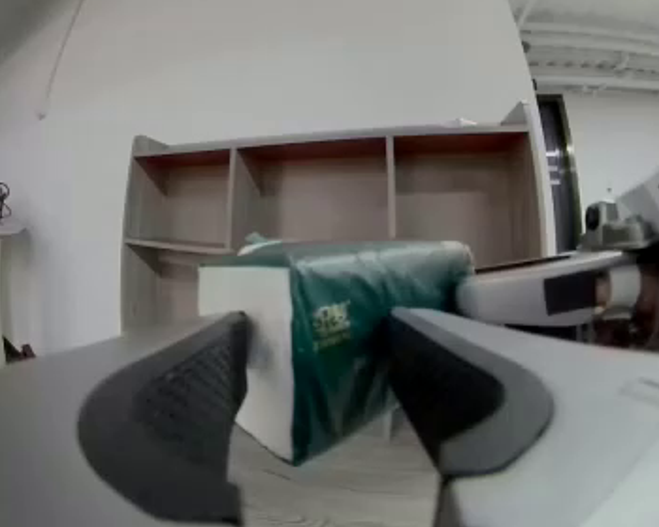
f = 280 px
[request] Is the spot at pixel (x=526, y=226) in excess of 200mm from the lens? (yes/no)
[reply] yes
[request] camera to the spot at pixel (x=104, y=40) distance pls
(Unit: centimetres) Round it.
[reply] 76
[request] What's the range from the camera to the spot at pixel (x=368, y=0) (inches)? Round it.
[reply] 22
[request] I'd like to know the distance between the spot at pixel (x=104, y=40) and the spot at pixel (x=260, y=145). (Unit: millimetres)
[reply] 1122
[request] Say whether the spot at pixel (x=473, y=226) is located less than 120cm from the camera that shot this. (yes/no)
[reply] yes
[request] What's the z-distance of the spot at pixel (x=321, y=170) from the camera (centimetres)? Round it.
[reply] 61
